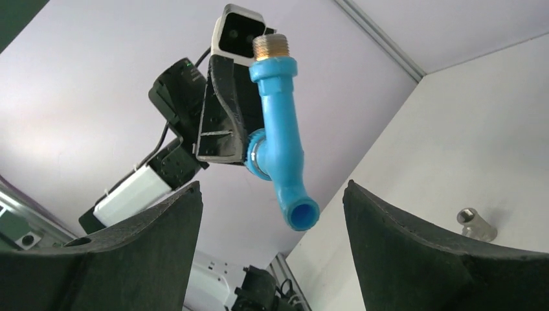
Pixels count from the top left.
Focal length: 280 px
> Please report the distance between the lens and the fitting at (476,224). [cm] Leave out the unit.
34.8
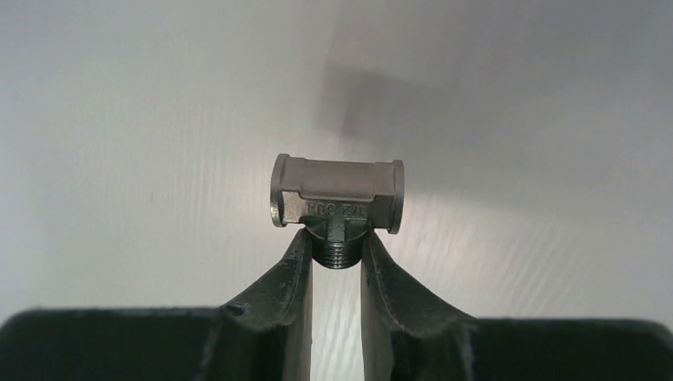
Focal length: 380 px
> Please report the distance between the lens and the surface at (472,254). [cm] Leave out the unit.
16.8
